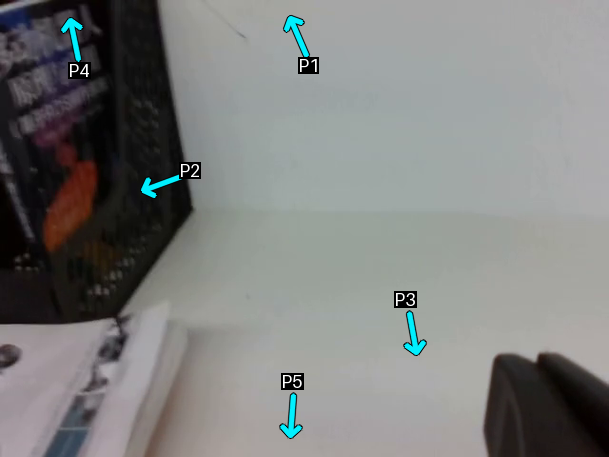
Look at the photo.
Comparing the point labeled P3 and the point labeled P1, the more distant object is the point labeled P1.
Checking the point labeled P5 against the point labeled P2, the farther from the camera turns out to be the point labeled P2.
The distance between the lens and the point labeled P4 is 17.5 in.
